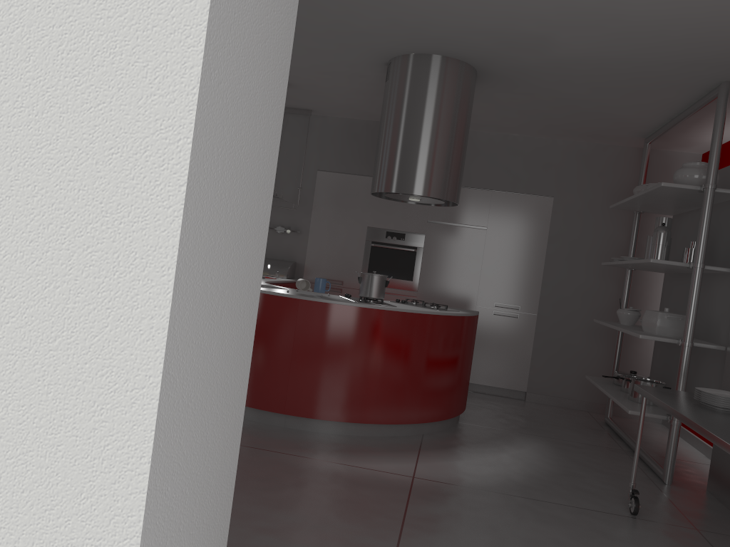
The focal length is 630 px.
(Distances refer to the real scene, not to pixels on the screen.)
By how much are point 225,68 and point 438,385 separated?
396 centimetres

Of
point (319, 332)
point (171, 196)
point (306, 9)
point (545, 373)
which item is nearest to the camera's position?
point (171, 196)

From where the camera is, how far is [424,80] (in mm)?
4254

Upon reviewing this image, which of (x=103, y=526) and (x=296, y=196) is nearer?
(x=103, y=526)

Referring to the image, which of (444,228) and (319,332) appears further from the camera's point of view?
(444,228)

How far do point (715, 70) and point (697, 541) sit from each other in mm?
2708

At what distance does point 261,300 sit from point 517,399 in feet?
10.6

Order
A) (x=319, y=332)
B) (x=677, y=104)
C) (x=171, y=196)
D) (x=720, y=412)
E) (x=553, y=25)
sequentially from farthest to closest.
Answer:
1. (x=677, y=104)
2. (x=319, y=332)
3. (x=553, y=25)
4. (x=720, y=412)
5. (x=171, y=196)

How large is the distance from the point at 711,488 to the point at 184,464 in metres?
4.17

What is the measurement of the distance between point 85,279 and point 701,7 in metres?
3.33

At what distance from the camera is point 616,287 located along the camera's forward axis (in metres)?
6.13

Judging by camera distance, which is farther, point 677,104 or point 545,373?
point 545,373

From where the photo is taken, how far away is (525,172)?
6256mm

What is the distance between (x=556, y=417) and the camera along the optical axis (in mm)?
5692

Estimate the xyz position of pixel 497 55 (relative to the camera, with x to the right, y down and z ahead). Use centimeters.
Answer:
(86, -142, 411)

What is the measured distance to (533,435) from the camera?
4.88 meters

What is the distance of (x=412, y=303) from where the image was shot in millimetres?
4836

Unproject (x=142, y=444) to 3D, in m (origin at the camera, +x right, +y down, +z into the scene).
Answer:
(-0.24, 0.18, 0.67)

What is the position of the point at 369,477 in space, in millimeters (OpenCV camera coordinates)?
(25, 1109, 3434)

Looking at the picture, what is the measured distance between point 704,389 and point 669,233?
1490mm

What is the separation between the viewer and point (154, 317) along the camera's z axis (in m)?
0.67

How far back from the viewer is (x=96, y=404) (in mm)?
682

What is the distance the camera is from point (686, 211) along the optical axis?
5.16 metres
